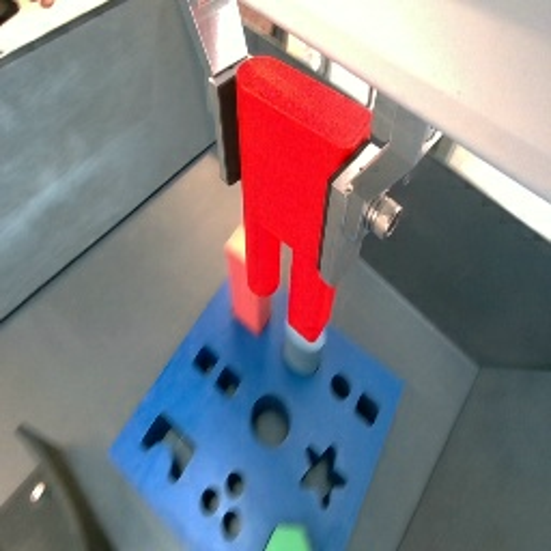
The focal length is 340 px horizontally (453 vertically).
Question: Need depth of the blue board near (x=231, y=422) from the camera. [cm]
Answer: 35.3cm

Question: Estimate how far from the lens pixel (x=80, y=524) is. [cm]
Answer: 30.6cm

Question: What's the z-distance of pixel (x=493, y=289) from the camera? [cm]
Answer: 37.8cm

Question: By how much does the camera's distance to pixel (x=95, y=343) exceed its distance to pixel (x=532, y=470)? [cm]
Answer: 12.1cm

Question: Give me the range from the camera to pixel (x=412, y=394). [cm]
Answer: 41.9cm

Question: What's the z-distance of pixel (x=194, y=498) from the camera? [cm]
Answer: 32.2cm

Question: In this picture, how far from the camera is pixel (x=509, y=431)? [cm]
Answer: 35.5cm

